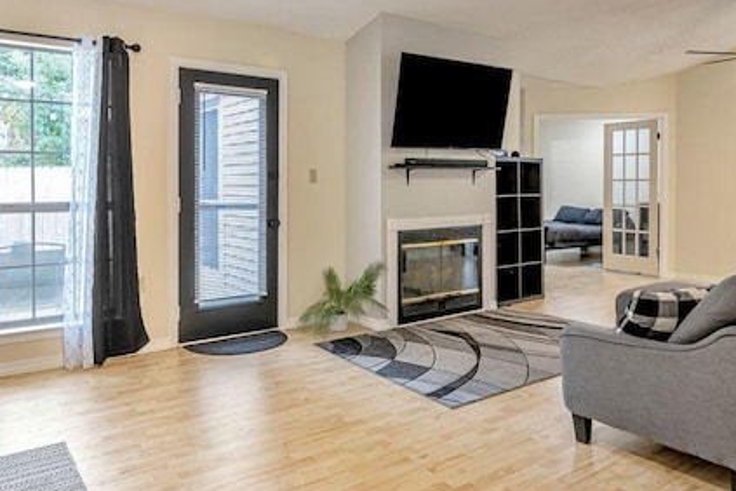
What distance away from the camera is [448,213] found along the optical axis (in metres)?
5.56

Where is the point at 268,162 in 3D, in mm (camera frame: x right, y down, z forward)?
(-798, -668, 4947)

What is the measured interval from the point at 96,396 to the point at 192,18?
271 centimetres

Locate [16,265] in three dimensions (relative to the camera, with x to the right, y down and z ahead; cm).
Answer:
(-231, 13, 407)

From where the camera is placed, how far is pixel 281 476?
2.62 metres

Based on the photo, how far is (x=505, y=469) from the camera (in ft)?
8.71

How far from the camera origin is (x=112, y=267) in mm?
4145

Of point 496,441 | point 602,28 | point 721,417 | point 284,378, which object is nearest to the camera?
point 721,417

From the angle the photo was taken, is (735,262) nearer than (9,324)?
No

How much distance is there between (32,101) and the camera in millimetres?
4040

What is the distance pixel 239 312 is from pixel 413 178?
72.1 inches

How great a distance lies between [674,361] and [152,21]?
12.8 feet

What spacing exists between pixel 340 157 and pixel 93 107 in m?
2.08

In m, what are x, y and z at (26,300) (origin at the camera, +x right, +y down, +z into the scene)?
(-2.26, 0.36, 4.12)

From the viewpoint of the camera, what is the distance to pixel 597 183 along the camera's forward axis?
1105 cm

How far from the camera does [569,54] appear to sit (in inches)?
252

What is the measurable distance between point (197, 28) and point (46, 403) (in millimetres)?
2752

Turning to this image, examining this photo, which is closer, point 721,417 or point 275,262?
point 721,417

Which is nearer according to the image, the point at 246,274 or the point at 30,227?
the point at 30,227

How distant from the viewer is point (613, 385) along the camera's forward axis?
2.66 meters

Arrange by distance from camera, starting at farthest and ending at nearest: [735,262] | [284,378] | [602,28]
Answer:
[735,262] → [602,28] → [284,378]

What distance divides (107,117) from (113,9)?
789 millimetres

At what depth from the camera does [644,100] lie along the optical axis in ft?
25.3
